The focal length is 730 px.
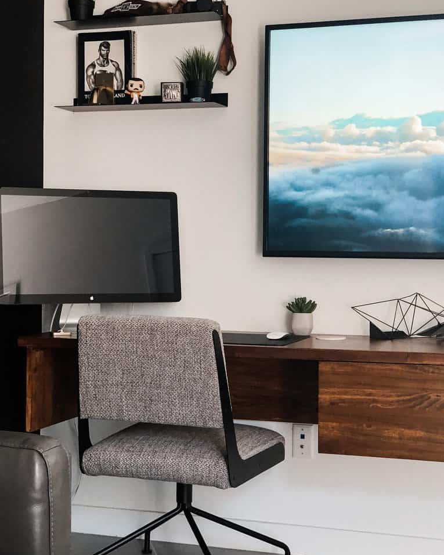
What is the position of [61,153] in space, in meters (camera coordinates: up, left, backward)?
(0.49, 0.63, -2.90)

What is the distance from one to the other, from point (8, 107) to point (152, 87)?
0.53 m

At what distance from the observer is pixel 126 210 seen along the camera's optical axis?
258cm

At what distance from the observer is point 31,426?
8.06 ft

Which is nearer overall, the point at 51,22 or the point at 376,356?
the point at 376,356

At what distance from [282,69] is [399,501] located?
1.57 m

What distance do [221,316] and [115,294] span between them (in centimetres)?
41

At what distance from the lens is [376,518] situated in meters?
2.56

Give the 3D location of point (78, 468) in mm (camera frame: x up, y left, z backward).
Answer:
(-742, 559, -2850)

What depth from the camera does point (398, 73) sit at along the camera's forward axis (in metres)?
2.47

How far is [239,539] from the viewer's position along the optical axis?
8.79 ft

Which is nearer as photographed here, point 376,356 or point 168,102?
point 376,356

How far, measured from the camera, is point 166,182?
2.78 m

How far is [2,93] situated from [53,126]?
318 millimetres

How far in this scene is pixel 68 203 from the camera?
2517mm

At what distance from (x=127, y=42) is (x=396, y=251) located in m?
1.28

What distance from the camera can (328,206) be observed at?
2.55 m

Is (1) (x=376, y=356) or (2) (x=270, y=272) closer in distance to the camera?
(1) (x=376, y=356)

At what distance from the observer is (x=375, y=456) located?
6.81 feet

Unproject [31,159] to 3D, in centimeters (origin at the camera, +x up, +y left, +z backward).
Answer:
(45, 73, -281)

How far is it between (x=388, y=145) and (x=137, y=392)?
3.93 feet
